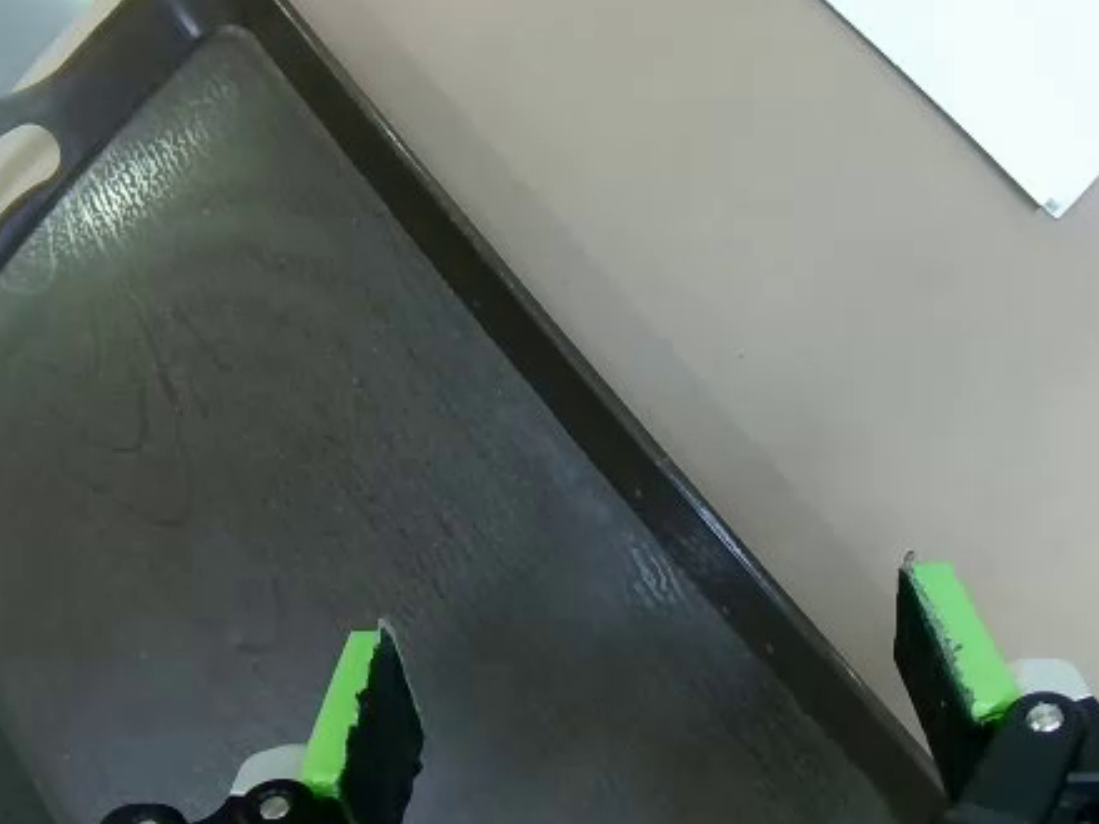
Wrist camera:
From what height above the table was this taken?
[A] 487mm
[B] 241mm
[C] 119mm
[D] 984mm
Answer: B
